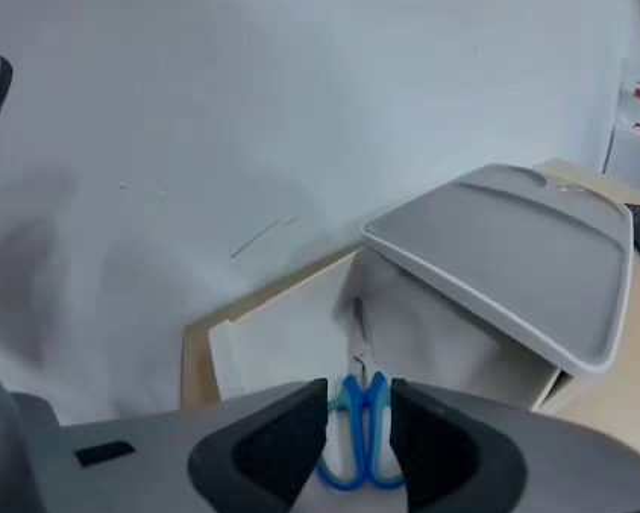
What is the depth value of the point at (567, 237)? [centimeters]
11 centimeters

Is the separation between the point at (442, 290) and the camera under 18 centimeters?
yes

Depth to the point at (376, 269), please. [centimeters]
20 centimeters

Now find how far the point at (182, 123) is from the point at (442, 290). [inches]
11 inches

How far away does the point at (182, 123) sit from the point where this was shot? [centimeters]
20 centimeters

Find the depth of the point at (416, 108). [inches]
10 inches

